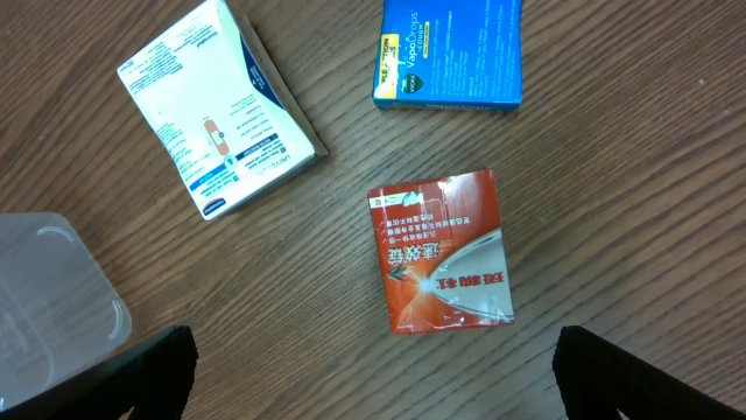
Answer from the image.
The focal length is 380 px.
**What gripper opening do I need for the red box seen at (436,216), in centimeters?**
I'd put it at 6.8cm.

